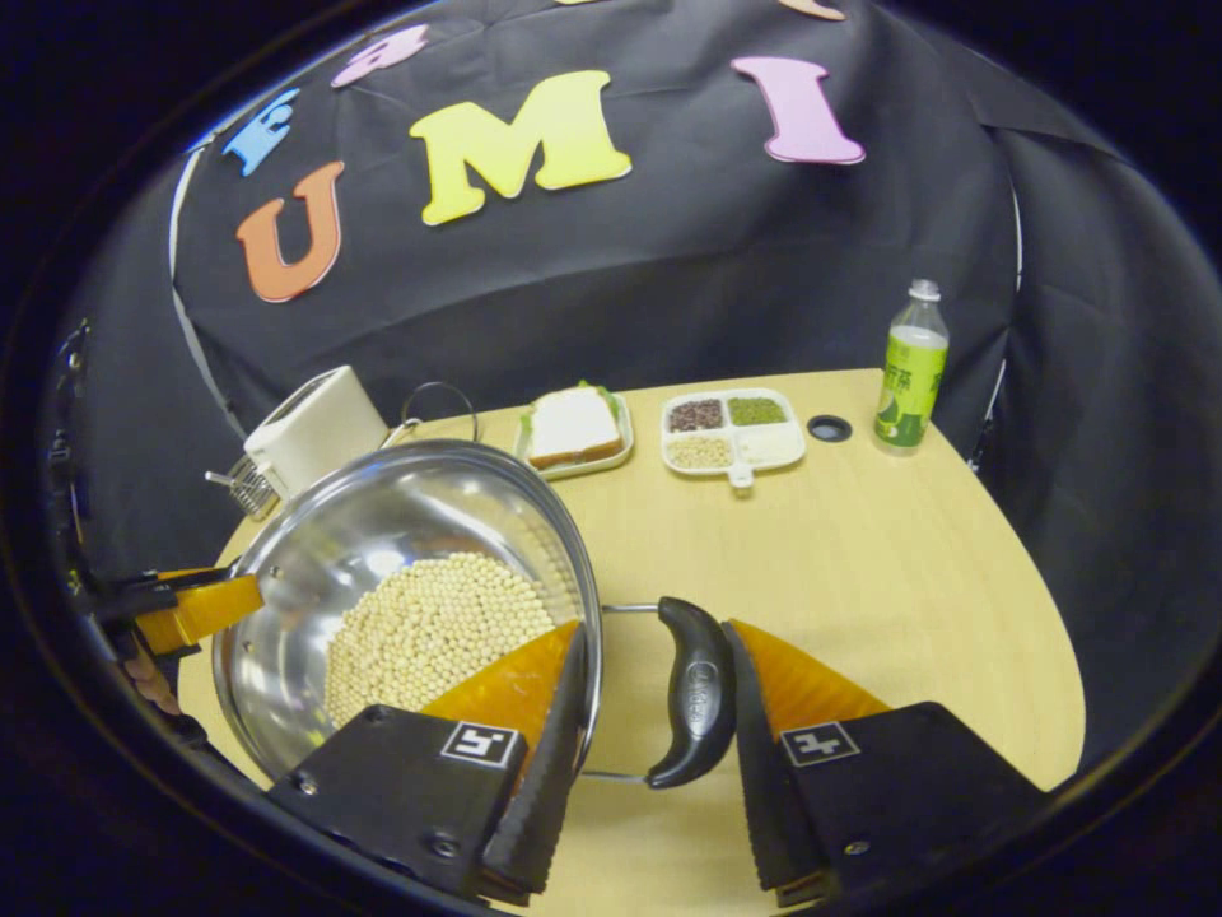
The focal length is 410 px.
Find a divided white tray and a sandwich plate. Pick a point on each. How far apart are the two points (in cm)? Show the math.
Divided white tray: pixel (763, 434), depth ≈ 44.1 cm
Sandwich plate: pixel (564, 469), depth ≈ 44.2 cm
Difference in the image plane ≈ 22.3 cm
Depth difference = 44.2 − 44.1 = 0.1 cm
Distance = √(difference in the image plane² + depth difference²) = √(22.3² + 0.1²) = 22.3 cm
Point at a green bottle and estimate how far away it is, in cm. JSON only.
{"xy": [915, 354], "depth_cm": 31.4}
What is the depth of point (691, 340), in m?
0.65
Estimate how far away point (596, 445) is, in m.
0.44
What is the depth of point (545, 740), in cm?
6.9
